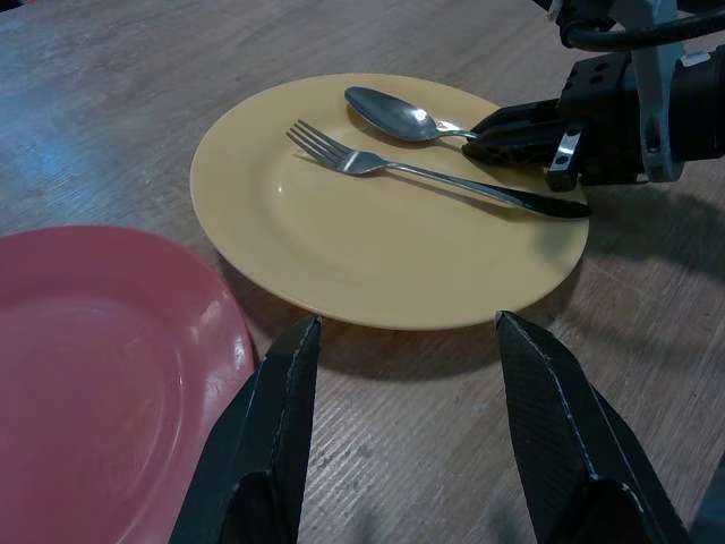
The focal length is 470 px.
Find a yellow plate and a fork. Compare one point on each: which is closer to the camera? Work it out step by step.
Yellow plate: pixel (381, 249), depth ≈ 25.7 cm
Fork: pixel (325, 150), depth ≈ 30.2 cm
Compare the depths: 25.7 < 30.2
Closer: yellow plate
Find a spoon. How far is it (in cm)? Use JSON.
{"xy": [406, 121], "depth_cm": 31.4}
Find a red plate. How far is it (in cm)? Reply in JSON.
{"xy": [127, 348], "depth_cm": 21.5}
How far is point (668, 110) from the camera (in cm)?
22.6
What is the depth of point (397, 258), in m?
0.254
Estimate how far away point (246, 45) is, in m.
0.429
